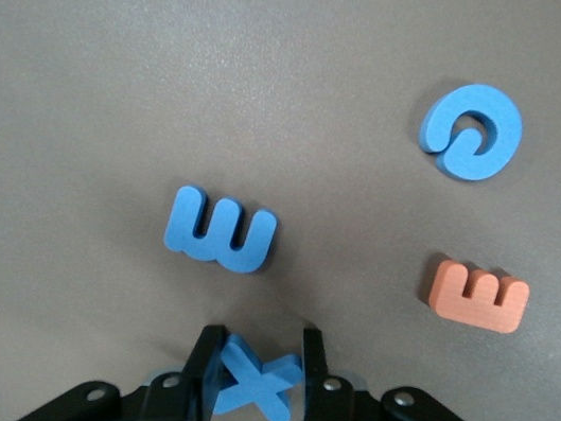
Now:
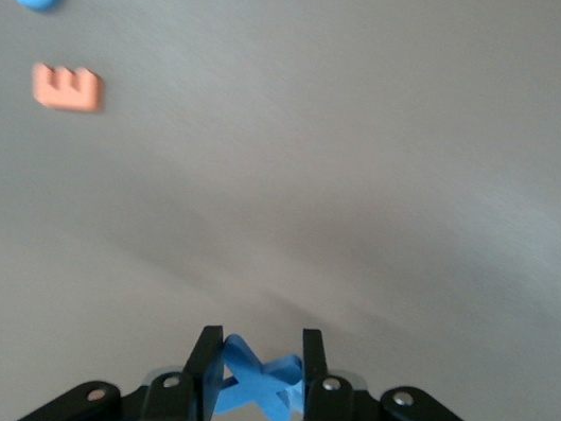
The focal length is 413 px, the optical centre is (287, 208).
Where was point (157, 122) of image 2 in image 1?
out of view
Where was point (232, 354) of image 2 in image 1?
moved
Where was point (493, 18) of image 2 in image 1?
out of view
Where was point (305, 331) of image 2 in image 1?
on the gripper
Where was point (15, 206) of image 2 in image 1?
out of view
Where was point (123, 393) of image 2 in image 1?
on the gripper
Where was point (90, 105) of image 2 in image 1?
[512, 331]
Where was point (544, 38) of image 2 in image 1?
out of view
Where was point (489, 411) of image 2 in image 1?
out of view
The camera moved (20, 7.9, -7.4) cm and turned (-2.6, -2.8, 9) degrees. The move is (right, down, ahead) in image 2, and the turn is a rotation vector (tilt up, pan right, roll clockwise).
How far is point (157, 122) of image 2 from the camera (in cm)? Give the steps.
In image 1: out of view, so can't triangulate
Estimated depth ≈ 22.6 cm
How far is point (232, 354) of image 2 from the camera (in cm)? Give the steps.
In image 1: it moved, so can't triangulate
Estimated depth ≈ 15.2 cm
